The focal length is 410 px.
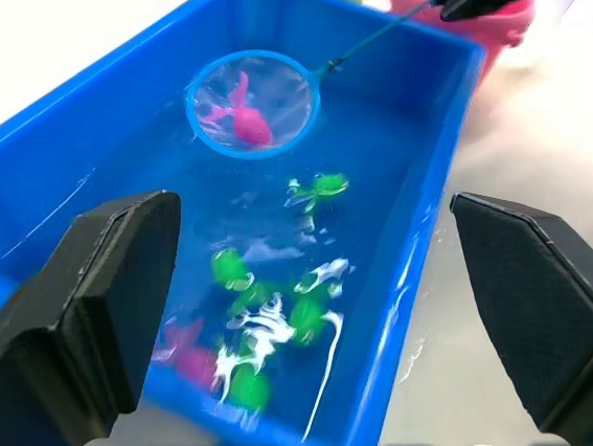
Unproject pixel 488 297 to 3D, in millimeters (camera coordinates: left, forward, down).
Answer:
(-40, 84, 16)

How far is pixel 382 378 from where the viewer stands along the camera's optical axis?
0.453 ft

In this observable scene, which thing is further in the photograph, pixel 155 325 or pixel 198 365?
pixel 198 365

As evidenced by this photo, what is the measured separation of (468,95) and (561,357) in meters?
0.220

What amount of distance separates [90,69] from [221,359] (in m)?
0.163

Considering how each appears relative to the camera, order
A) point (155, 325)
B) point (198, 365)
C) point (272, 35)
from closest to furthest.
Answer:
point (155, 325) → point (198, 365) → point (272, 35)

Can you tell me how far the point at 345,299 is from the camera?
0.717ft

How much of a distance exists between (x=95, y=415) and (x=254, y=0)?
306 mm

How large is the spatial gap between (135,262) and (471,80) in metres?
0.258

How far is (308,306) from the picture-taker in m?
0.211

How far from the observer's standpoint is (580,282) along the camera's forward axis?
0.198 feet

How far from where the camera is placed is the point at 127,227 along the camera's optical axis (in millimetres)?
68

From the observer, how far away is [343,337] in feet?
0.668

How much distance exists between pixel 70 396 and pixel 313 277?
6.73 inches

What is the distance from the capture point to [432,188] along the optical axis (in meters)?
0.194

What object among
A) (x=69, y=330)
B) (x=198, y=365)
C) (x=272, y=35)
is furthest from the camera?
(x=272, y=35)

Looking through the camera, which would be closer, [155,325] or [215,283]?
[155,325]

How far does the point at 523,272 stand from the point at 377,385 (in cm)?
8.0

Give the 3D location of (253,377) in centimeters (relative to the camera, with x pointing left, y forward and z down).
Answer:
(2.0, 18.7, 7.2)

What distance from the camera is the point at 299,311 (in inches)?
8.24

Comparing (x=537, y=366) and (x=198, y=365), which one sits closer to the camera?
(x=537, y=366)

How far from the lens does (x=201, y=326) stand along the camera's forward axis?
0.662 ft

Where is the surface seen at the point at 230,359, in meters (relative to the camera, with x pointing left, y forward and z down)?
(0.031, 0.192, 0.065)
